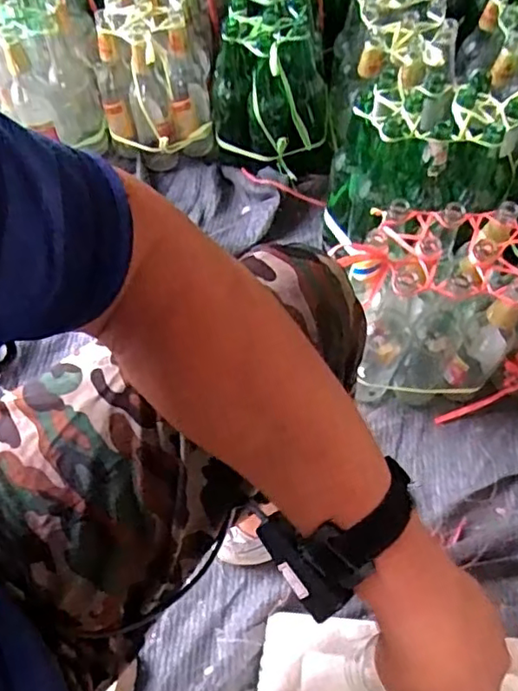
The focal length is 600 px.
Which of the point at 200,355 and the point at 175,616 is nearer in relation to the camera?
the point at 200,355

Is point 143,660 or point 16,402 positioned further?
point 143,660

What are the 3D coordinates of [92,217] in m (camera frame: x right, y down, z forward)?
(-0.080, -0.061, 0.289)

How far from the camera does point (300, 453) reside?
1.070ft

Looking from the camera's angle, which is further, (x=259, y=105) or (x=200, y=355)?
(x=259, y=105)

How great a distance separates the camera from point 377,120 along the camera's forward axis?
2.906 ft

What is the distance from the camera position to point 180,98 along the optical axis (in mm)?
1094

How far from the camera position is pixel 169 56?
1.040 m

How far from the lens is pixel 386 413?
924 mm

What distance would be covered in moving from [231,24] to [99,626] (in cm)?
89.3

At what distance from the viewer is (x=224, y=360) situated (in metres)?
0.320

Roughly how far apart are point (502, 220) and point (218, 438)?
619 millimetres

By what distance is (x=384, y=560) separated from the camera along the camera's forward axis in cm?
31.5

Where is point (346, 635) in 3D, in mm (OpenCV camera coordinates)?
(99, 330, 669)

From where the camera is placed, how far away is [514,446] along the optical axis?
91.3cm

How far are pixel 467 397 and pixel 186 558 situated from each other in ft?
1.958

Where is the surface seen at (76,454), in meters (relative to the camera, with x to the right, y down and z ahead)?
(-0.123, 0.074, 0.399)

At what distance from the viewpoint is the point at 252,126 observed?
1.071 m

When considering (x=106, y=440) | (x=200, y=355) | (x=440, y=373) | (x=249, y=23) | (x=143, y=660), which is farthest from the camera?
(x=249, y=23)

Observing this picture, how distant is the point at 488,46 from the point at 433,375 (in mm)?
574

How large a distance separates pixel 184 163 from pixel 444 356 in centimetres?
63.7

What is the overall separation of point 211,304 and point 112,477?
0.154 m

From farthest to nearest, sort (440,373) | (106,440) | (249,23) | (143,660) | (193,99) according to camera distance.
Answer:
(193,99)
(249,23)
(440,373)
(143,660)
(106,440)
